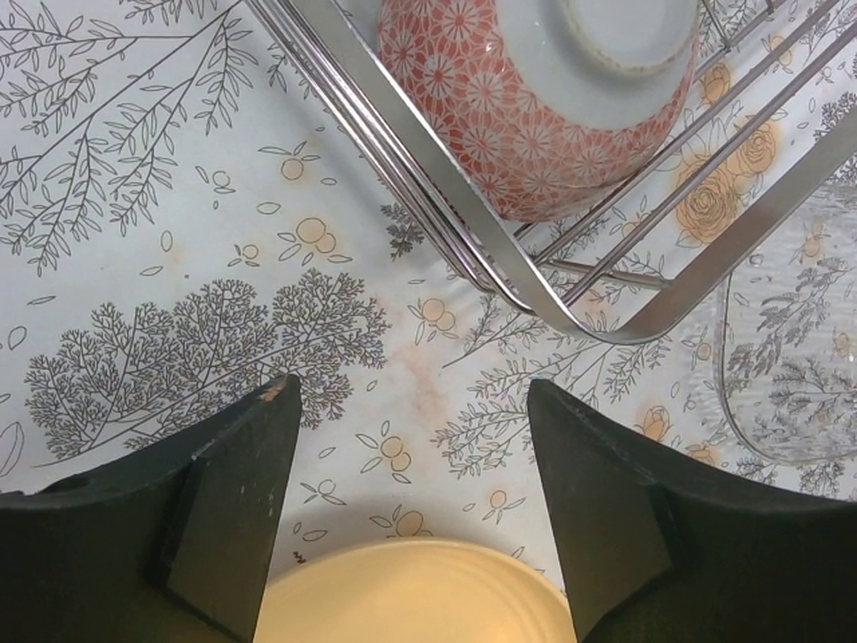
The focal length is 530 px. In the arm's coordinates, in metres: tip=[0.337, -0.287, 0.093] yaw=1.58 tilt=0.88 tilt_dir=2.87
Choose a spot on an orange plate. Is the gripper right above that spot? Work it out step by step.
Orange plate: pixel (415, 590)
Going straight down, the gripper lands at: (360, 362)
Error right in the picture ≈ 0.025 m
Error up in the picture ≈ -0.099 m
Picture right, in the arm's axes = (cos(yaw), sin(yaw)) = (cos(1.58), sin(1.58)) = (-0.009, 1.000)
Picture up, in the arm's axes = (-sin(yaw), cos(yaw)) = (-1.000, -0.009)
Move = error right × picture right + error up × picture up = 0.025 × (-0.009, 1.000) + (-0.099) × (-1.000, -0.009) = (0.099, 0.026) m
Goal = tip + move = (0.337, -0.287) + (0.099, 0.026) = (0.436, -0.261) m
Distance to move = √(0.099² + 0.026²) = 0.102 m
Lined up (within 0.02 m)? 0.102 ≥ 0.02, so no
